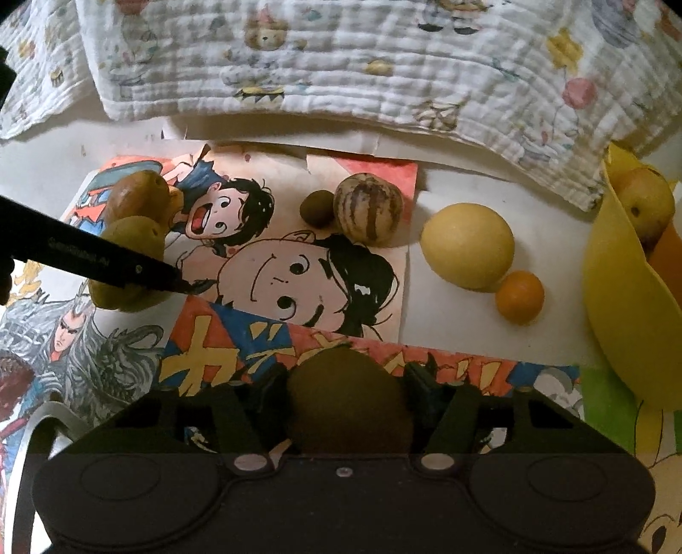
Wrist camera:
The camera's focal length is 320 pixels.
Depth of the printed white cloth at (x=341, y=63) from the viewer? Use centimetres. 16.9 cm
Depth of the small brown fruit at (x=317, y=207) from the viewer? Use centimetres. 23.0 cm
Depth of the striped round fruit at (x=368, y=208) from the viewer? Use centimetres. 19.4 cm
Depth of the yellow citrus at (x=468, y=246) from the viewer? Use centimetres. 18.1 cm
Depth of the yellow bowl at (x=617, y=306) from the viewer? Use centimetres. 13.8 cm
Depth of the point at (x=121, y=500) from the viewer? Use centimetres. 3.6 cm
